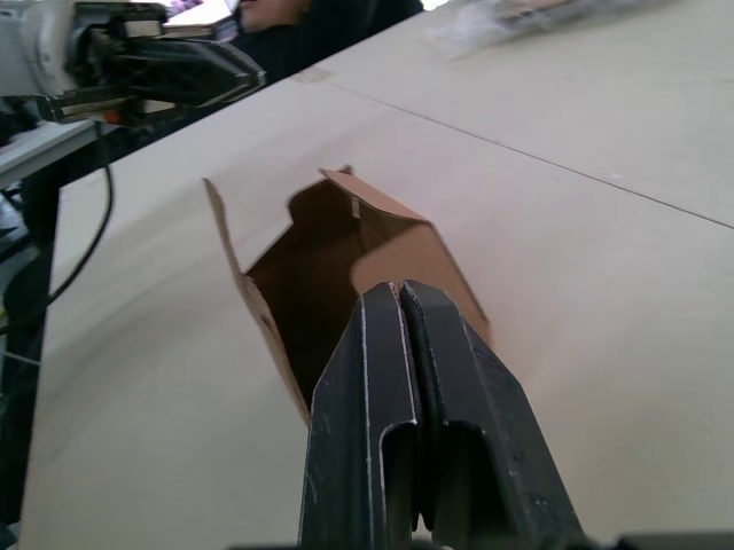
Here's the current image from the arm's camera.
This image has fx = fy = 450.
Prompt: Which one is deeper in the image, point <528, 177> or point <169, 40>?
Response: point <528, 177>

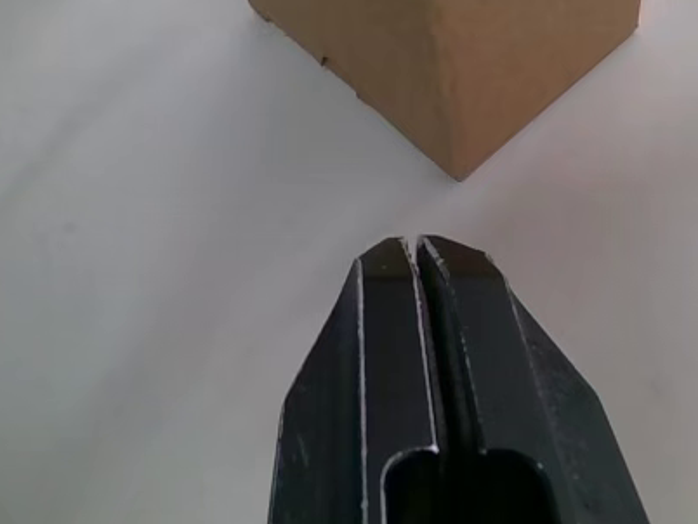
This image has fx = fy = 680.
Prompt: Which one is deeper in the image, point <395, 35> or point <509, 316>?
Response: point <395, 35>

